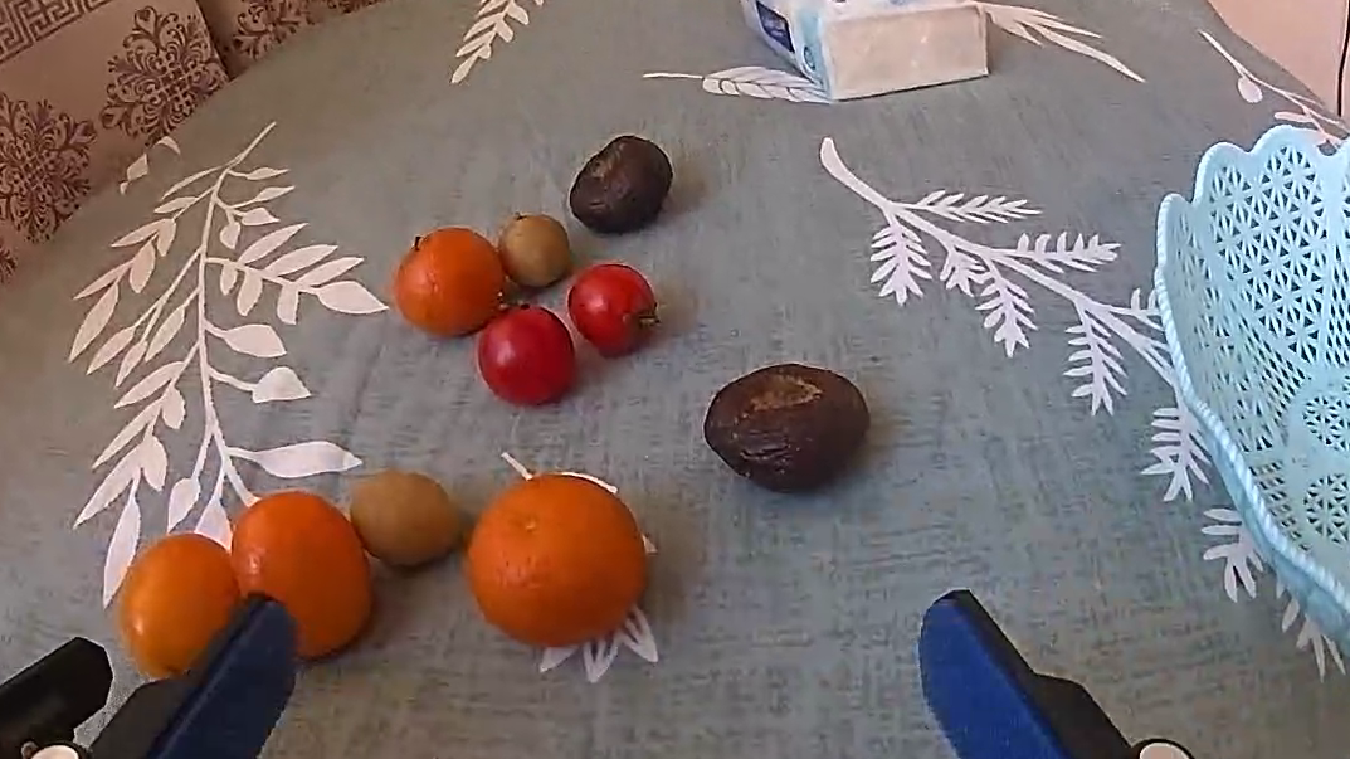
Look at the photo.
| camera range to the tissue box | 316 mm |
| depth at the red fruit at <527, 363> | 226 mm |
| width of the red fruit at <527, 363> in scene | 29 mm |
